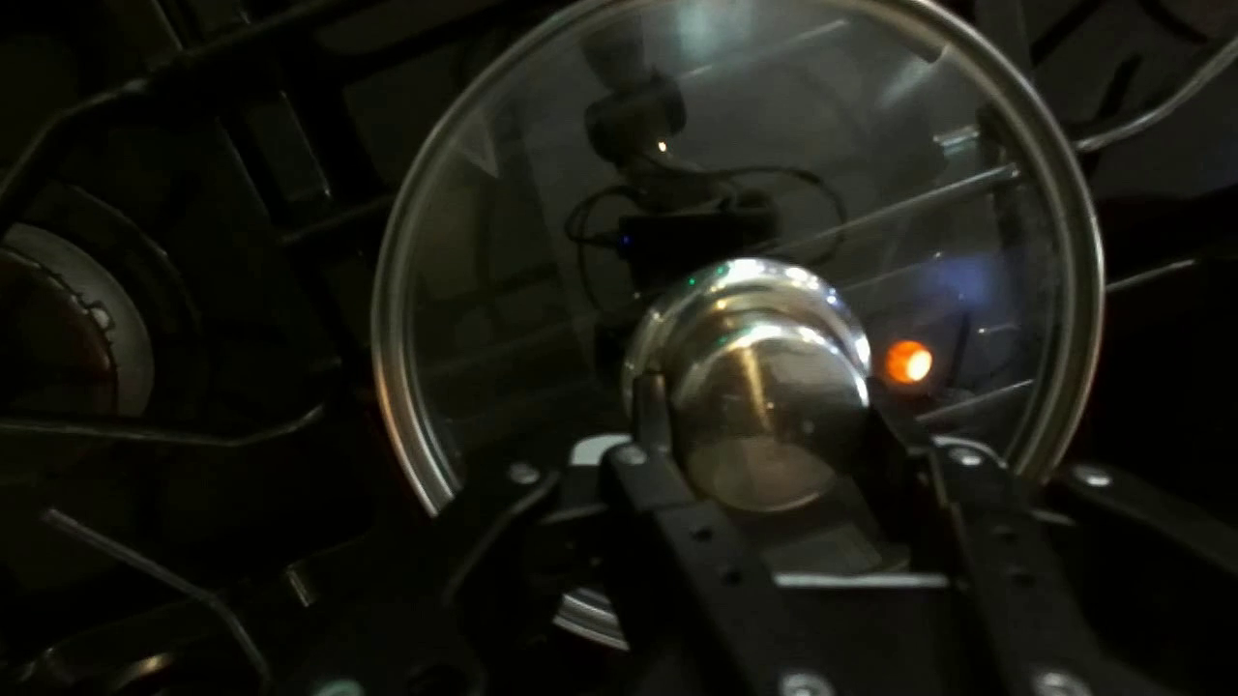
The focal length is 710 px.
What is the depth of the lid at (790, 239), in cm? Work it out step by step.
Actual span ≈ 17.8 cm
Opposite edges: (380, 263), (1094, 222)
Span in pixels = √((1094 - 380)² + (263 - 222)²) = 715 px
Depth = focal length × actual span / span in pixels = 710 × 17.8 / 715 = 17.7 cm
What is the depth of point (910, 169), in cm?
18.9
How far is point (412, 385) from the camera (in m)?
0.193
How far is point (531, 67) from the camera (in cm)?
16.4
